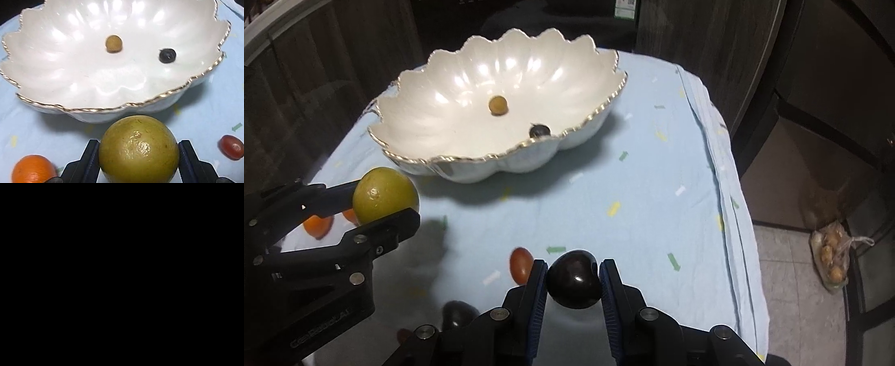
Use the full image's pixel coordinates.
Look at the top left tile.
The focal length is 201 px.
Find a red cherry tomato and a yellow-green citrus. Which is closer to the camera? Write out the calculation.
Red cherry tomato: pixel (231, 147), depth ≈ 17.2 cm
Yellow-green citrus: pixel (138, 154), depth ≈ 9.3 cm
Comparison: 9.3 < 17.2
Answer: yellow-green citrus
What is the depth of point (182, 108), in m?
0.216
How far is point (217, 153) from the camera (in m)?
0.181
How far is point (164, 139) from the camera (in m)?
0.100
